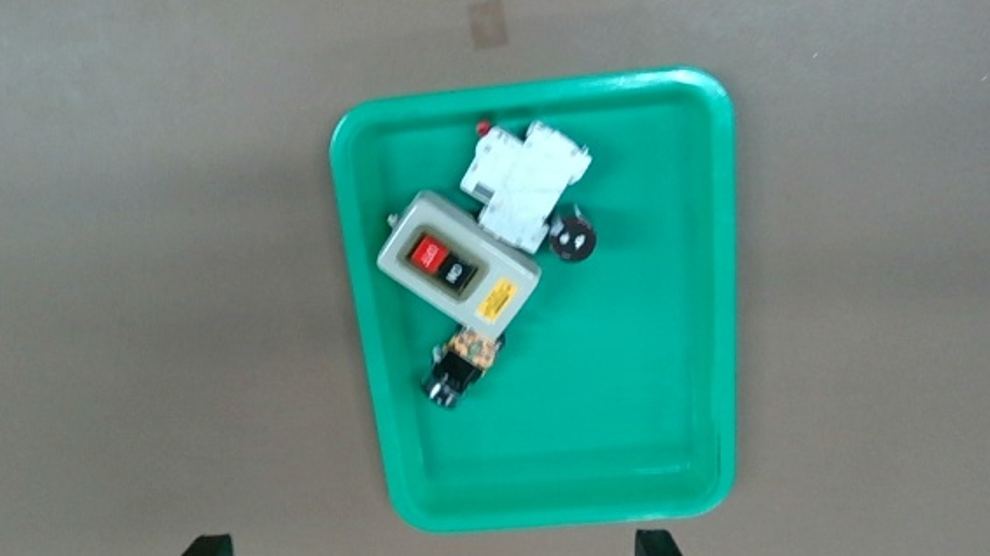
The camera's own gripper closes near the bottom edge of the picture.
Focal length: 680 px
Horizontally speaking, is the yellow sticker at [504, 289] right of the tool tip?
Yes.
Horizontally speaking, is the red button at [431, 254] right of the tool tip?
No.
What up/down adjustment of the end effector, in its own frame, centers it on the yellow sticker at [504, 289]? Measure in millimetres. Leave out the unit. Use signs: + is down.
-37
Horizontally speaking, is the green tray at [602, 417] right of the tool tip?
Yes.
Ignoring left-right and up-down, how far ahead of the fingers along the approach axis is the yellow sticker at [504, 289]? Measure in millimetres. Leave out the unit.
287
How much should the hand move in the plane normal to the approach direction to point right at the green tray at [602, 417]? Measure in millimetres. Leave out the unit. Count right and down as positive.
104, 69
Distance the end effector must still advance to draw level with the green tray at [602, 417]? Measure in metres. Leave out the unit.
0.358
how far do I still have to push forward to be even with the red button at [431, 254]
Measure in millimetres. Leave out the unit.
279
